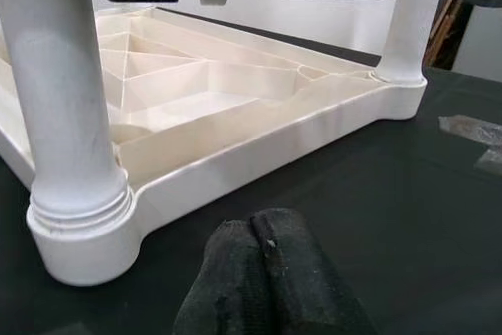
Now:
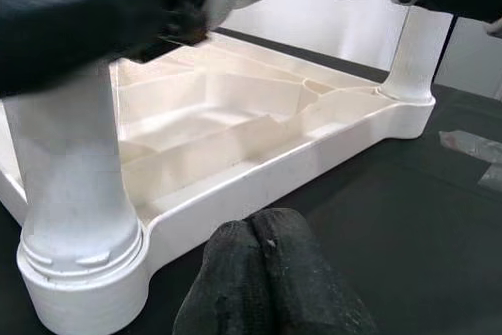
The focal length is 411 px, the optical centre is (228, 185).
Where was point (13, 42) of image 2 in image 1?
moved
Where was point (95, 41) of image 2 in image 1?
moved
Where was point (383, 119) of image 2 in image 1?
[373, 101]
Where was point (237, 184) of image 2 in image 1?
[222, 158]
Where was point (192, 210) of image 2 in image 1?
[179, 180]
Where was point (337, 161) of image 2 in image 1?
[327, 141]
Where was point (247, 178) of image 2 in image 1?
[231, 153]
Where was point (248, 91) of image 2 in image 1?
[246, 79]
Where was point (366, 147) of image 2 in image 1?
[358, 129]
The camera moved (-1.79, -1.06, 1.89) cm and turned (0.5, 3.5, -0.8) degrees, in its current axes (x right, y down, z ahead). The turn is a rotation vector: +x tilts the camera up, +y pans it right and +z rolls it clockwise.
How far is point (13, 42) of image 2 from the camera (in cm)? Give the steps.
Same point in image 1: it moved, so can't triangulate
Depth by eye ≈ 6.3 cm
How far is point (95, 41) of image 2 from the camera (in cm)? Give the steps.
Same point in image 1: it moved, so can't triangulate
Depth by eye ≈ 7.3 cm
